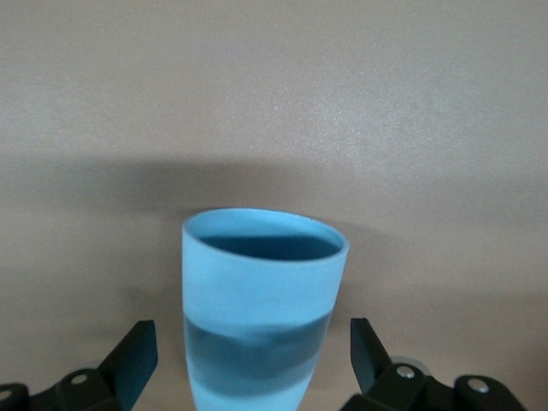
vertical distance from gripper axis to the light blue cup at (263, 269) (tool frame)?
Up by 39 mm.
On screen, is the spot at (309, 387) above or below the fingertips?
Below.
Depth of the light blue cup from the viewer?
Approximately 131 mm.
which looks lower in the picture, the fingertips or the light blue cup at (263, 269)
The fingertips.
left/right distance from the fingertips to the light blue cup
Right by 5 mm.
